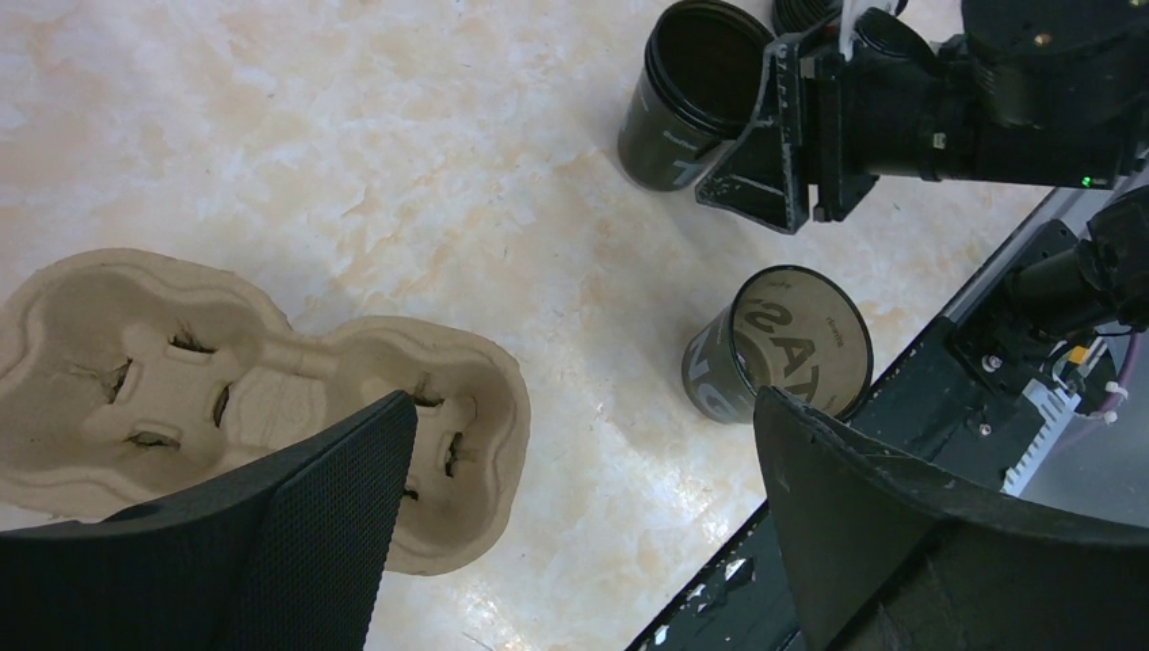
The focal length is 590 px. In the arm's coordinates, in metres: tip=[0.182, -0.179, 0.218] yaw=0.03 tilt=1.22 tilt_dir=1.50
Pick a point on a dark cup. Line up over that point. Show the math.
Dark cup: pixel (695, 91)
Going straight down, the gripper lands at: (512, 458)
Offset right in the picture ≈ 0.100 m
Offset up in the picture ≈ 0.216 m
Picture right, in the arm's axes = (cos(yaw), sin(yaw)) = (cos(0.03), sin(0.03)) = (1.000, 0.030)
Picture up, in the arm's axes = (-sin(yaw), cos(yaw)) = (-0.030, 1.000)
Move = offset right × picture right + offset up × picture up = 0.100 × (1.000, 0.030) + 0.216 × (-0.030, 1.000) = (0.094, 0.219) m
Target = tip + move = (0.182, -0.179) + (0.094, 0.219) = (0.276, 0.040) m
Distance to move = √(0.094² + 0.219²) = 0.238 m
Lined up to begin with (within 0.02 m)? 0.238 ≥ 0.02, so no
